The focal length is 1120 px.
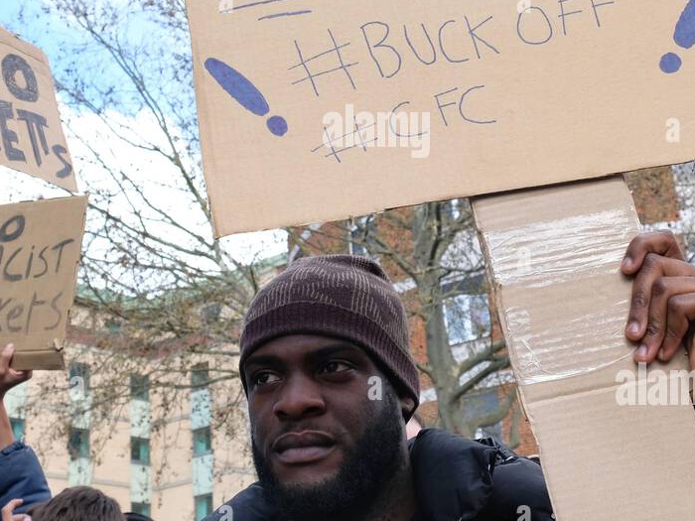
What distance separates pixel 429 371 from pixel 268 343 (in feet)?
39.2

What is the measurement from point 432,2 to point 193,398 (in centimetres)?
1452

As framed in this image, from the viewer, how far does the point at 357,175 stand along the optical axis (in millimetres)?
1681

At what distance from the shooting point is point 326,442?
182cm

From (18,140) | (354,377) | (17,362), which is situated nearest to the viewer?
(354,377)

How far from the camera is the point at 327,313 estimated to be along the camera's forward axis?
6.17 feet

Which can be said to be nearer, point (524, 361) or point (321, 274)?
point (524, 361)

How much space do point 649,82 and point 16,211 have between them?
277 cm

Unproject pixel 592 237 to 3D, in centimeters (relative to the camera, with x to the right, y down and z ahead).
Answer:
(36, -3, 163)

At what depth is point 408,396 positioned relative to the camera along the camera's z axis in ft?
6.71

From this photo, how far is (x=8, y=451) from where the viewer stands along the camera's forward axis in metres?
3.34

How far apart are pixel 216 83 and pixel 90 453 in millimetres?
13091

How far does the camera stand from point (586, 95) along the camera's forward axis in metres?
1.71

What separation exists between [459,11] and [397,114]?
202 millimetres

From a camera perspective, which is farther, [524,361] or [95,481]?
[95,481]

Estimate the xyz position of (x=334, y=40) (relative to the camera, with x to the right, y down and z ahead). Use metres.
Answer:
(-0.02, -0.35, 1.74)

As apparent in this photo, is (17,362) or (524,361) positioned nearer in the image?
(524,361)

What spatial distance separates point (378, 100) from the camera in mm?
1720

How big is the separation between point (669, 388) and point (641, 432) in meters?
0.08

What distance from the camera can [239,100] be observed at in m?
1.72

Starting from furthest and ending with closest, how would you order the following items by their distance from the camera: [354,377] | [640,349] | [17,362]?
[17,362], [354,377], [640,349]

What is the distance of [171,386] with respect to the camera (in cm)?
1357

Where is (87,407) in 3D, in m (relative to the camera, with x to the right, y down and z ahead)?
(-3.18, 1.79, 13.97)
